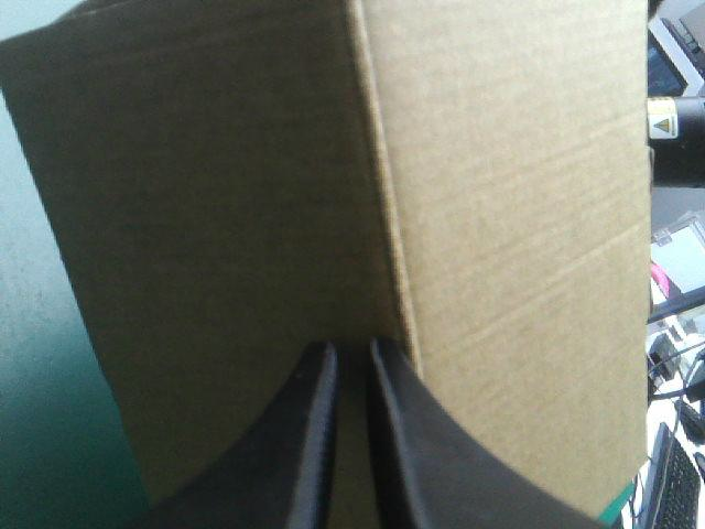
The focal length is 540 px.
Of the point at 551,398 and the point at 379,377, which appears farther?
the point at 551,398

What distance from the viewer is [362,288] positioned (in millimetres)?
115

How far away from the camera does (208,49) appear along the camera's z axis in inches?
4.42

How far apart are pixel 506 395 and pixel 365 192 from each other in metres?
0.073

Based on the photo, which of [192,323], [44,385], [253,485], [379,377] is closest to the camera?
[253,485]

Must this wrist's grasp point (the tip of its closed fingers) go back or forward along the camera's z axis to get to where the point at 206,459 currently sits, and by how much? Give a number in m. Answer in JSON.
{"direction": "forward", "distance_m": 0.034}

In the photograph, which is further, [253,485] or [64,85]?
[64,85]

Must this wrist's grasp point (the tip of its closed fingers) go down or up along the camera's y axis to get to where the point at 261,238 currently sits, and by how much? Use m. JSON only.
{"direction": "up", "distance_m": 0.031}

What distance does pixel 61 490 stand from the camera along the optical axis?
324 millimetres

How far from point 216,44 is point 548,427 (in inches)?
5.33

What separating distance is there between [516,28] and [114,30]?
92 mm

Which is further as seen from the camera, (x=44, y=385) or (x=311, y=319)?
(x=44, y=385)

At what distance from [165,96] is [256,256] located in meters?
0.040

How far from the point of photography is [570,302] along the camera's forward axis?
0.160m

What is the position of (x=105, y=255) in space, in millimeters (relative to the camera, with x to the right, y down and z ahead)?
(-64, 5, 146)

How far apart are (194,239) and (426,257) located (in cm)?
5.5

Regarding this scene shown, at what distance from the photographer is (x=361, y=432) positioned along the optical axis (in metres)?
0.125

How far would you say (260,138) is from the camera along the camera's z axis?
0.374ft

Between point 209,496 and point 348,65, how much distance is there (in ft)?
0.243

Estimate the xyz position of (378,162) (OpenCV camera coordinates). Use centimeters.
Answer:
(0.6, -1.5, 10.6)

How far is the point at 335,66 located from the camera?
4.02 inches

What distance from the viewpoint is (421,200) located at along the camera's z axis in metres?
0.116

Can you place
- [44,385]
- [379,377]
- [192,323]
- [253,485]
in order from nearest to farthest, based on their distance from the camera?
1. [253,485]
2. [379,377]
3. [192,323]
4. [44,385]

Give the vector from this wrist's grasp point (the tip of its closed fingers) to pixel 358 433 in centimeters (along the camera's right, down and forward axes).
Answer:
(0.1, 1.4, 0.5)

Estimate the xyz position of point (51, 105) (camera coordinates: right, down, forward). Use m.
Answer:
(-0.073, -0.033, 0.135)

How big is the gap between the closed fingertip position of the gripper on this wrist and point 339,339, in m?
0.009

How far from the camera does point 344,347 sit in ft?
0.397
